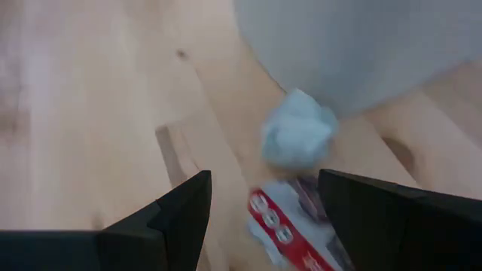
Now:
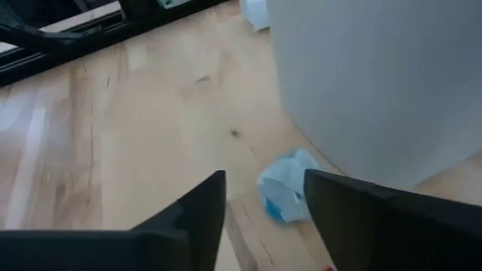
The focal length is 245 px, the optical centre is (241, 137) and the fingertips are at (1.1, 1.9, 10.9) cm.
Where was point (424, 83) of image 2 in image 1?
out of view
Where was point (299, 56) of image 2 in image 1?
out of view
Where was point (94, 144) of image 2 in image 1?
[20, 65]
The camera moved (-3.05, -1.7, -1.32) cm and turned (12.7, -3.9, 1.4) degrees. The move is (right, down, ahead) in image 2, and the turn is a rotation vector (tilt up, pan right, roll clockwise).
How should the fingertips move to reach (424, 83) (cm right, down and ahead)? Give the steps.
Same point in image 1: out of view, so can't triangulate
Depth ≈ 9.7 cm
Right of the camera = (x − centre x) × depth ÷ focal length = (424 − 241) × 9.7 ÷ 245 = 7.2 cm
Down from the camera = (y − centre y) × depth ÷ focal length = (83 − 137) × 9.7 ÷ 245 = -2.1 cm
From the fingertips = (right, down, depth) − fingertips = (7.2, -2.1, 9.7) − (1.1, 1.9, 10.9) = (6.1, -4.0, -1.2) cm
Between the fingers? no
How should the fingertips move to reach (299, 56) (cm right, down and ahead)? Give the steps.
Same point in image 1: out of view, so can't triangulate
Depth ≈ 15.2 cm
Right of the camera = (x − centre x) × depth ÷ focal length = (299 − 241) × 15.2 ÷ 245 = 3.6 cm
Down from the camera = (y − centre y) × depth ÷ focal length = (56 − 137) × 15.2 ÷ 245 = -5.0 cm
From the fingertips = (right, down, depth) − fingertips = (3.6, -5.0, 15.2) − (1.1, 1.9, 10.9) = (2.5, -6.9, 4.3) cm
Between the fingers? no
